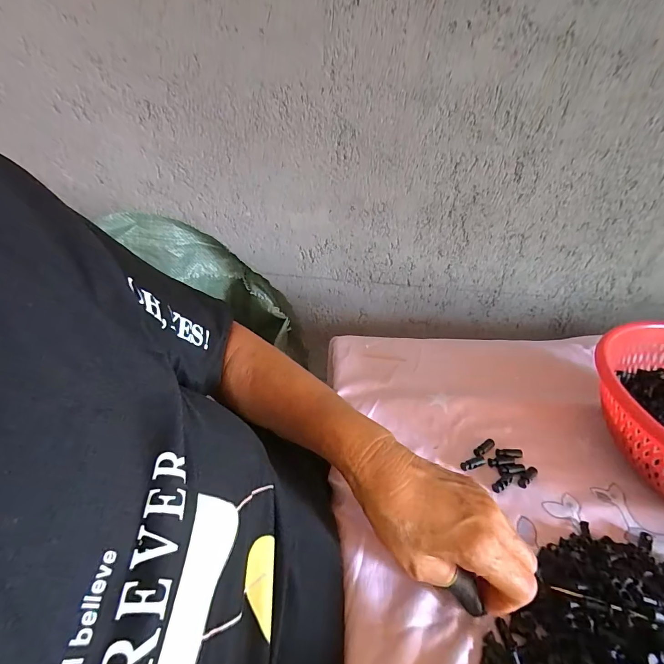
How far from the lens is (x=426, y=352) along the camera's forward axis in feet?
1.62

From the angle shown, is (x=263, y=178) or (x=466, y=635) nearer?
(x=466, y=635)

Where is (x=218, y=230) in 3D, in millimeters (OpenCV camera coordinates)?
(-220, -197, 704)

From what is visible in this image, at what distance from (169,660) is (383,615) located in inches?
5.99

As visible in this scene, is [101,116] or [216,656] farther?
[101,116]

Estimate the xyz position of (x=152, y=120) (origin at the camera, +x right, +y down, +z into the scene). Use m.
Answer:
(-0.295, -0.349, 0.595)

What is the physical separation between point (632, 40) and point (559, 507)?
648mm

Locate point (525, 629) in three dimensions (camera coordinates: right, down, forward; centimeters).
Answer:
(13.4, 20.6, 25.0)

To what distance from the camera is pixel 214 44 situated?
53.3 centimetres

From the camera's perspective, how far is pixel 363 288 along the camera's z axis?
2.521 feet

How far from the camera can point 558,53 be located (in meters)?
0.53

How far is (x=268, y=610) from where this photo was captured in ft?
0.69

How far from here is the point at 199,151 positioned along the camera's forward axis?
24.47 inches

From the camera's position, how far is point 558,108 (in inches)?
22.36

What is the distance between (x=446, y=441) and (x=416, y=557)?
0.528 ft

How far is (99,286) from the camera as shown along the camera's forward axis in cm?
21.4

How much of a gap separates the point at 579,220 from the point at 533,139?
0.18 meters

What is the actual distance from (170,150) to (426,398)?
58.4 centimetres

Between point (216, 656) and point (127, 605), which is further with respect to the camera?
point (216, 656)

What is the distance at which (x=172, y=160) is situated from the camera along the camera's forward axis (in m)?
0.63

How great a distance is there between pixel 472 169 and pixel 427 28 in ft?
0.70

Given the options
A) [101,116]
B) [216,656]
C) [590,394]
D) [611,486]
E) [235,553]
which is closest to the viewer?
[216,656]

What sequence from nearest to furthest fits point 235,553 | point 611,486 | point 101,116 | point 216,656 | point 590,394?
point 216,656, point 235,553, point 611,486, point 590,394, point 101,116
